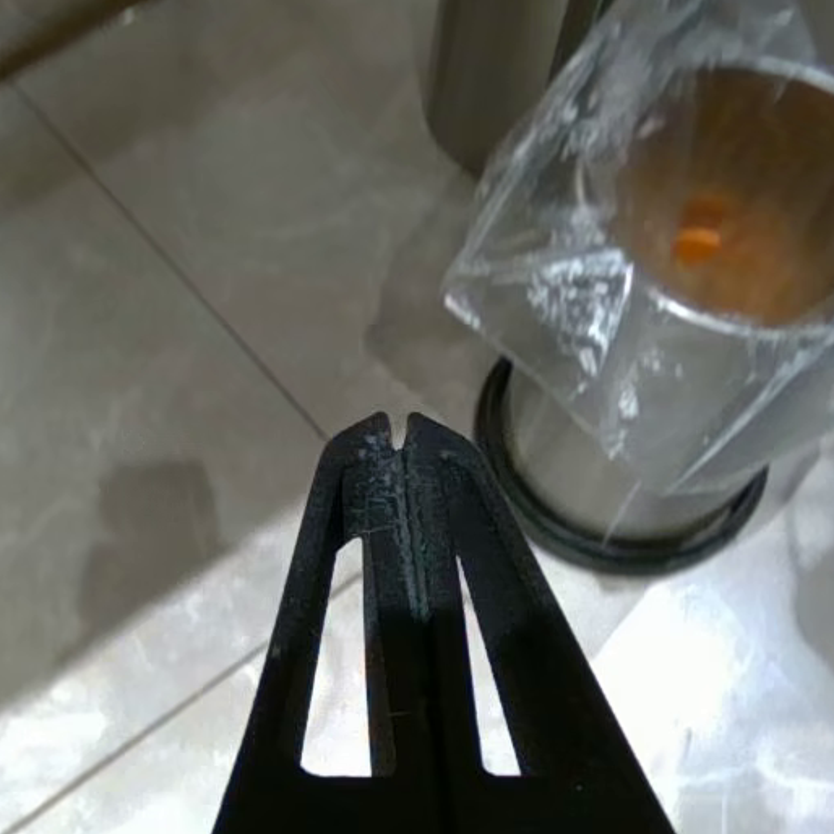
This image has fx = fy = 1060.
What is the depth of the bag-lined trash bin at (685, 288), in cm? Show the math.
Real size ≈ 23.3 cm
Opposite edges: (522, 124), (826, 431)
Size in the image = sqrt((826 - 522)^2 + (431 - 124)^2) = 432 px
Distance from the camera = focal length * real size / size in the image = 1060 * 23.3 / 432 = 57.2 cm
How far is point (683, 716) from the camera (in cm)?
79.3
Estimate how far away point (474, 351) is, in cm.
94.3
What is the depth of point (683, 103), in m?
0.65
